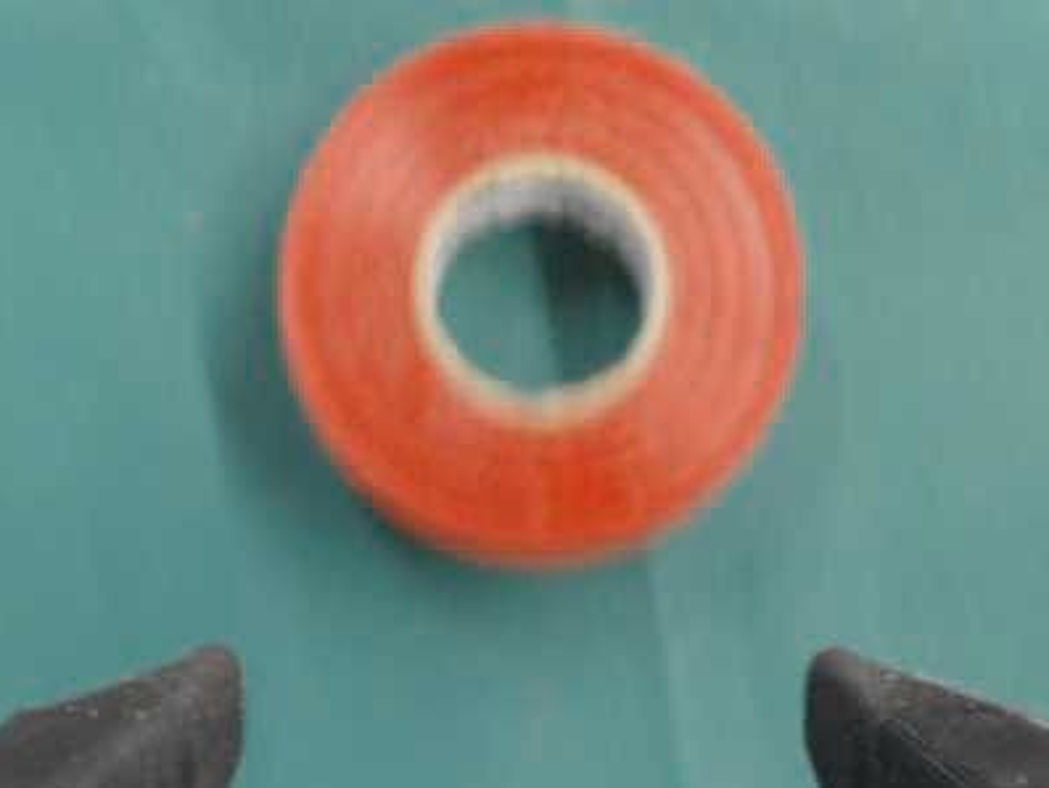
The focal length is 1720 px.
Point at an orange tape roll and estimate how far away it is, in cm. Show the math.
Position in the image: (542, 120)
Edge pixels: (278, 294), (801, 294)
Size in the image = 801 − 278 = 523 px
Physical size ≈ 7.6 cm
Depth = focal length × physical size ÷ size in the image = 1720 × 7.6 ÷ 523 = 25.0 cm
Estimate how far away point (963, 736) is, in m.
0.132
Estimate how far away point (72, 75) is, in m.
0.268
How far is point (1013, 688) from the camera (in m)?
0.261
